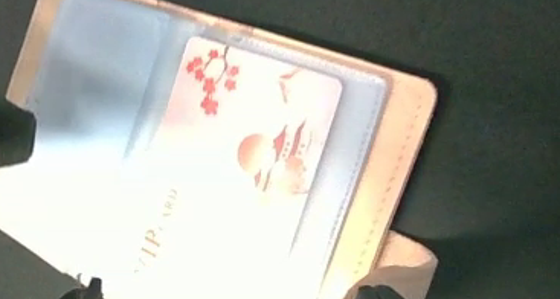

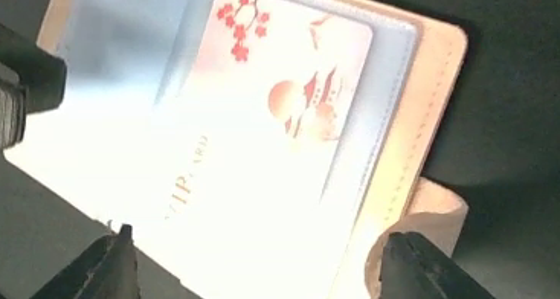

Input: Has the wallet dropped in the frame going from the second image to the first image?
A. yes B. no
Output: A
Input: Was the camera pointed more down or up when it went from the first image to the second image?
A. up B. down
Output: B
